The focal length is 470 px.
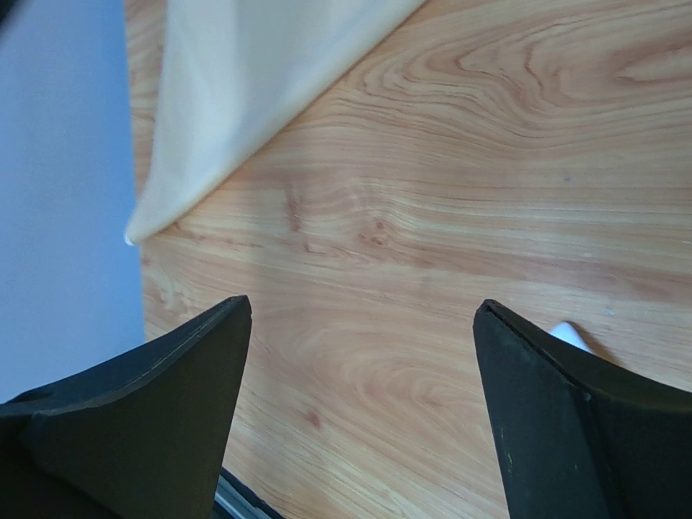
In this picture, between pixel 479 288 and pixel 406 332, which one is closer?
pixel 479 288

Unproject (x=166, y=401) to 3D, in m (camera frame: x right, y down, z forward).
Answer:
(-0.035, 0.028, 0.091)

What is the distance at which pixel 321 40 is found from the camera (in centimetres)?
32.4

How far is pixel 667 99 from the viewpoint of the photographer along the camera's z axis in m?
0.185

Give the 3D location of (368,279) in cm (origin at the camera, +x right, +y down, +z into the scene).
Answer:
(1.6, 1.3, 31.9)

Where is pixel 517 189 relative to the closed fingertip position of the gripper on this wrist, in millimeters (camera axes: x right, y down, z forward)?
(84, -52, 86)

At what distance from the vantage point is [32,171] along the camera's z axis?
21.61 inches

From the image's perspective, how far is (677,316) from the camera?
19.1cm

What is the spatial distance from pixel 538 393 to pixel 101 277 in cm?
62.7

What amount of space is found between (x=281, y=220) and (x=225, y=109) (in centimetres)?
12.4

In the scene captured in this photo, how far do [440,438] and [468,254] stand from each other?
0.120 m

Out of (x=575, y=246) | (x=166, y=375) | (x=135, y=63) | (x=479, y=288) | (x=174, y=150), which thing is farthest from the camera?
(x=135, y=63)

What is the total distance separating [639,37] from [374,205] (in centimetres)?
16.8

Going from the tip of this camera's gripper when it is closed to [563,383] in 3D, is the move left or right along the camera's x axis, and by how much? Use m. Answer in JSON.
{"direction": "right", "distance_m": 0.034}

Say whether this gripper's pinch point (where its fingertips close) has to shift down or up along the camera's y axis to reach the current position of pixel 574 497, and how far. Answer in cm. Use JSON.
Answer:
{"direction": "down", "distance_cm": 2.4}

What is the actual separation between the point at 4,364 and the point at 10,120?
0.942 ft

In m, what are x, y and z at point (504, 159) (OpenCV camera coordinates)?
(0.083, -0.052, 0.239)

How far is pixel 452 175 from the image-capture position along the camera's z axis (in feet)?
0.862

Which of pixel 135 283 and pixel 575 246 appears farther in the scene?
pixel 135 283

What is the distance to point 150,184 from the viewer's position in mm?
557

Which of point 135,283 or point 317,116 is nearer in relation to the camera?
point 317,116

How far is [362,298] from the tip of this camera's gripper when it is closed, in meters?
0.177

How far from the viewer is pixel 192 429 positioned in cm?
10.4

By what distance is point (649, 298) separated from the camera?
19.8 cm

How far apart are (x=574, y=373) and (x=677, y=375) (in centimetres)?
15.2

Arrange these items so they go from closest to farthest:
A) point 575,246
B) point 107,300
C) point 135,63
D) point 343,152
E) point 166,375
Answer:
point 166,375
point 575,246
point 343,152
point 135,63
point 107,300

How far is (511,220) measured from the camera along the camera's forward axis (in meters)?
0.240
